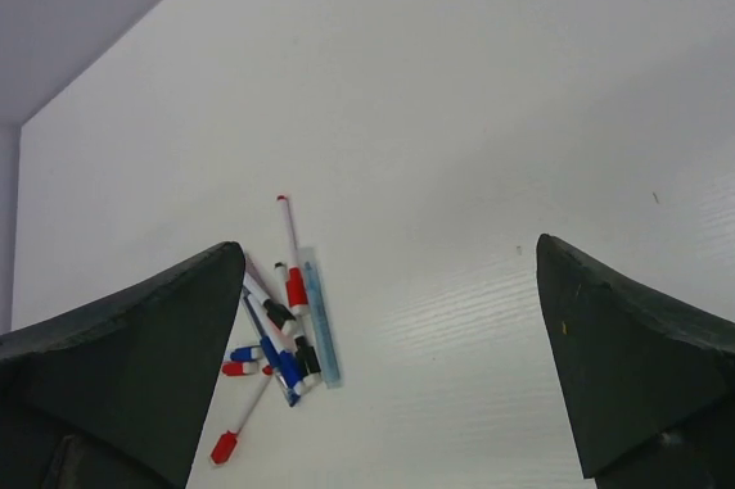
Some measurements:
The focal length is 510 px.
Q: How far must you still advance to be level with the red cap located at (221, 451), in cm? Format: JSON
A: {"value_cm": 2.6}
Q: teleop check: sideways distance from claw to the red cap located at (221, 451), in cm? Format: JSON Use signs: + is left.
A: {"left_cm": 16.0}
